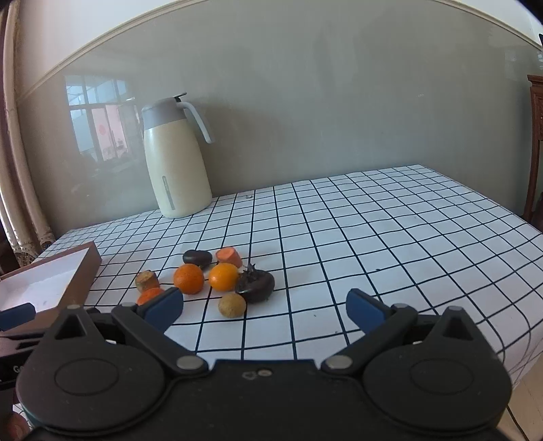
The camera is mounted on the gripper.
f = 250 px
Q: Tell me how far into the scene the surface at x=85, y=161 sits, measured from the camera. (Unit: cm)
A: 59.6 cm.
Q: Camera-to-surface at x=429, y=93 range in cm?
A: 52.2 cm.
Q: What distance separates the surface at x=375, y=308 from the camera in cm?
A: 9.7 cm.
Q: Is the surface at x=122, y=80 nearer to the camera than the surface at x=180, y=275, or the other way round?
A: The surface at x=180, y=275.
